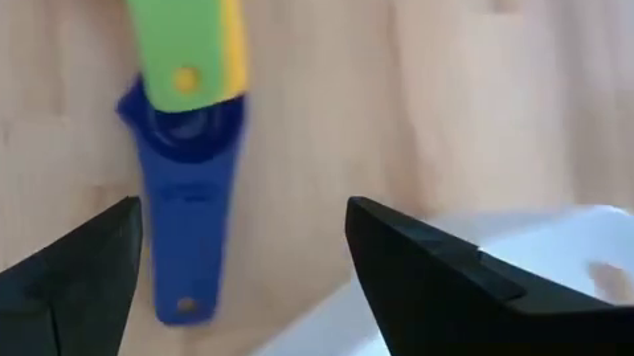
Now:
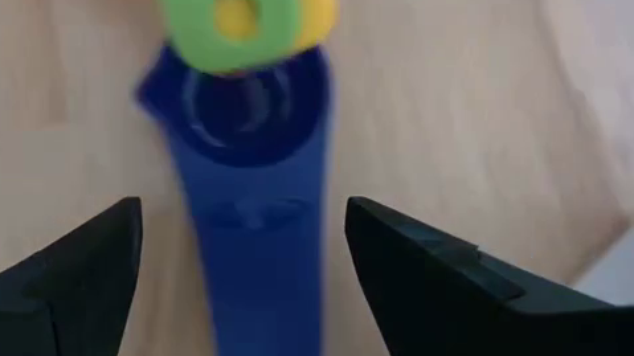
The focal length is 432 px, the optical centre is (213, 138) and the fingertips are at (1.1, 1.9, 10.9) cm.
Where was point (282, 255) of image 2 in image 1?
[202, 217]
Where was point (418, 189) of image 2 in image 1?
[298, 176]
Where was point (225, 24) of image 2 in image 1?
[179, 85]
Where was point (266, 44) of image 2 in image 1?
[202, 99]
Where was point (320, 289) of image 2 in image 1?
[225, 240]
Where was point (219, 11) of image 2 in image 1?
[176, 77]
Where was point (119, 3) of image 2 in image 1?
[106, 32]
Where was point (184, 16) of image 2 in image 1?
[155, 76]
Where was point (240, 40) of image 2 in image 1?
[187, 96]
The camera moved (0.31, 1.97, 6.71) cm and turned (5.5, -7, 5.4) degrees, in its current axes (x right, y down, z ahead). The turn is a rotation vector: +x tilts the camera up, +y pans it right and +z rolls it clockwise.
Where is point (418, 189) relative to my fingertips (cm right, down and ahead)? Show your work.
Same point in image 1: (298, 176)
Lens distortion: small
Without the rotation = (298, 176) rotated by (-5.5, 7, -5.4) degrees = (361, 209)
Shift in x = 361 - 418 = -57 px
Pixels from centre = 361 - 213 = 148 px
Depth = (focal length * move right - pixels from centre * move ahead) / shift = (432 * 0.31 - 148 * 6.71) / (-57) = (133.92 - 993.08) / (-57) = -859.16 / (-57) = 15.1 cm
Right of the camera = (x - centre x) * depth / focal length = (418 - 213) * 15.1 / 432 = 7.2 cm
Down from the camera = (y - centre y) * depth / focal length = (189 - 138) * 15.1 / 432 = 1.8 cm
From the fingertips = (right, down, depth) - fingertips = (7.2, 1.8, 15.1) - (1.1, 1.9, 10.9) = (6.1, -0.1, 4.2) cm
Between the fingers? no
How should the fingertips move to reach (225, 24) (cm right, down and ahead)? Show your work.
Same point in image 1: (179, 85)
Lens distortion: small
Without the rotation = (179, 85) rotated by (-5.5, 7, -5.4) degrees = (229, 128)
Shift in y = 128 - 24 = 104 px
Pixels from centre = 128 - 138 = -10 px
Depth = (focal length * move down - pixels from centre * move ahead) / shift = (432 * 1.97 - (-10) * 6.71) / 104 = (851.04 - (-67.1)) / 104 = 918.14 / 104 = 8.8 cm
Right of the camera = (x - centre x) * depth / focal length = (225 - 213) * 8.8 / 432 = 0.2 cm
Down from the camera = (y - centre y) * depth / focal length = (24 - 138) * 8.8 / 432 = -2.3 cm
From the fingertips = (right, down, depth) - fingertips = (0.2, -2.3, 8.8) - (1.1, 1.9, 10.9) = (-0.9, -4.2, -2.1) cm
Between the fingers? no
